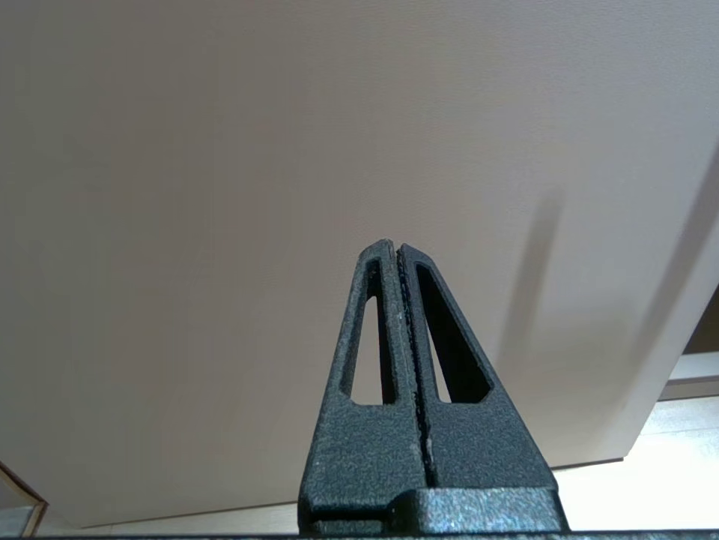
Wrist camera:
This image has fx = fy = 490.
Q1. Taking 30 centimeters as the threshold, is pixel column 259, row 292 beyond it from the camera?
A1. yes

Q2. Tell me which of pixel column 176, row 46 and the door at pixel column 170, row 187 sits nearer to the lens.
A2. Pixel column 176, row 46 is nearer.

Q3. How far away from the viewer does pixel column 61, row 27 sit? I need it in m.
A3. The camera is 0.345 meters from pixel column 61, row 27.

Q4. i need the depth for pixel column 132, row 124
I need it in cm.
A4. About 39.2 centimeters from the camera.

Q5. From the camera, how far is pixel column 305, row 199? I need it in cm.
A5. Depth: 44.7 centimeters.

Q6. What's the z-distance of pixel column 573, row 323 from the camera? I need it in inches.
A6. Maybe 22.6 inches.

